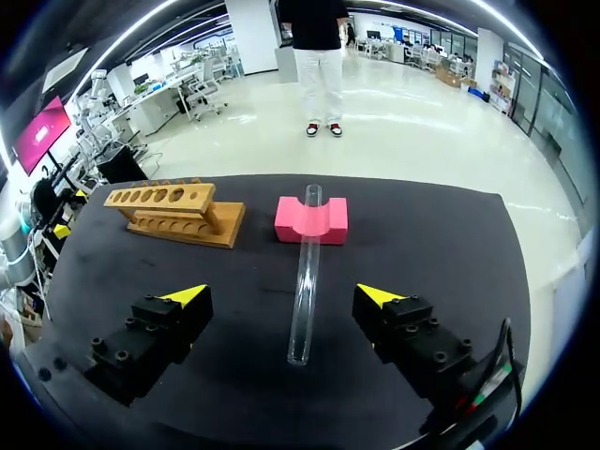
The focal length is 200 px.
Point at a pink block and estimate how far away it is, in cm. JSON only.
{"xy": [325, 220], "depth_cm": 21.7}
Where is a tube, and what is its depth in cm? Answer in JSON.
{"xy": [301, 337], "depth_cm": 17.1}
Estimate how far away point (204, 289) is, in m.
0.10
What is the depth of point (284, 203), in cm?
22.6
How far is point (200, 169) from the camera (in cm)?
173.4
